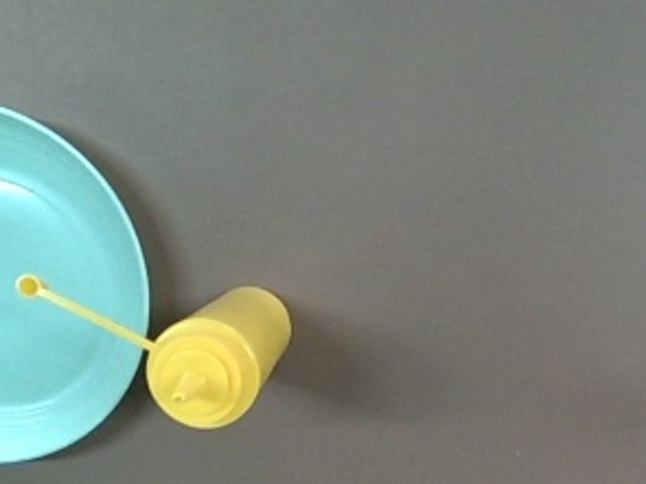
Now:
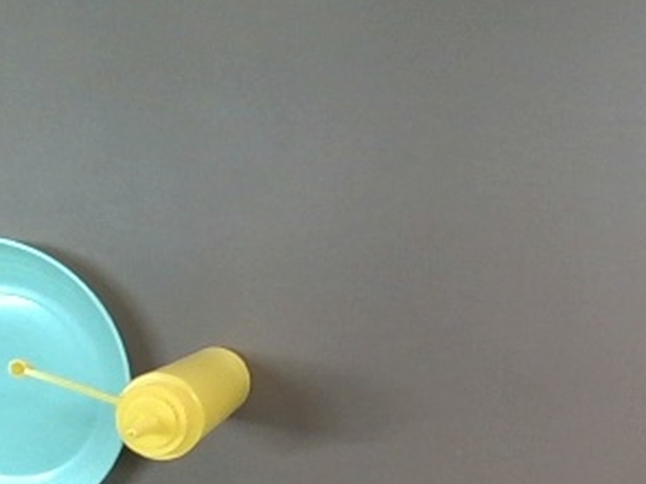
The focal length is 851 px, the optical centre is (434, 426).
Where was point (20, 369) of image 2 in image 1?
[33, 287]
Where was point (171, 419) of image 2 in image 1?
[223, 382]
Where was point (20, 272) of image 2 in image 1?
[27, 157]
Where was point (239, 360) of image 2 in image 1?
[282, 306]
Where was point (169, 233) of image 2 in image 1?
[220, 139]
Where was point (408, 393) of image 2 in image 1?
[474, 375]
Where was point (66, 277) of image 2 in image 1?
[86, 173]
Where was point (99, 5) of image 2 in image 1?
out of view
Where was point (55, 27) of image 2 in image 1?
out of view
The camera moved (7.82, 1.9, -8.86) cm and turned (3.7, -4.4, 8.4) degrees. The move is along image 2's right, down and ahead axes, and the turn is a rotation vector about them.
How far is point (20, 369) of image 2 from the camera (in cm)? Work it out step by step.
In image 1: (33, 287)
Lens distortion: small
Without the rotation = (33, 287) rotated by (-3.7, 4.4, -8.4) degrees = (101, 399)
Parallax in x = 101 − 20 = 81 px
Pixels from centre = 101 − 434 = -333 px
Depth = (focal length × move right − pixels from centre × move ahead) / parallax = (851 × 7.82 − (-333) × (-8.86)) / 81 = (6654.82 − 2950.38) / 81 = 3704.44 / 81 = 45.7 cm
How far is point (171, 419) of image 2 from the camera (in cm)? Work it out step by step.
In image 1: (223, 382)
Lens distortion: small
Without the rotation = (223, 382) rotated by (-3.7, 4.4, -8.4) degrees = (291, 463)
Parallax in x = 291 − 171 = 120 px
Pixels from centre = 291 − 434 = -143 px
Depth = (focal length × move right − pixels from centre × move ahead) / parallax = (851 × 7.82 − (-143) × (-8.86)) / 120 = (6654.82 − 1266.98) / 120 = 5387.84 / 120 = 44.9 cm
